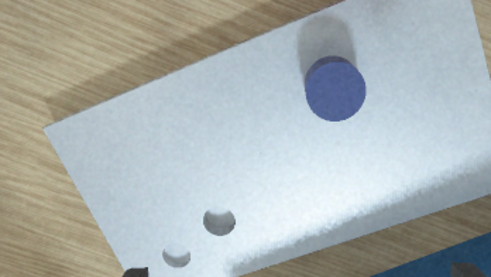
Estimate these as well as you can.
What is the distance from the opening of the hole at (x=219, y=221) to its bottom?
0.9 cm
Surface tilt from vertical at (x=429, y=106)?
90°
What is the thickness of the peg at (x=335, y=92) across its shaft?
2.4 cm
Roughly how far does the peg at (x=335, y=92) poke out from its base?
2.0 cm
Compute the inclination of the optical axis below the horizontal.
73°
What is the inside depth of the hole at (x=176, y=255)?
0.5 cm
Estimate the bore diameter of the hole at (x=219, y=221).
1.7 cm
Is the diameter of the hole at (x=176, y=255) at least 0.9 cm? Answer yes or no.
Yes
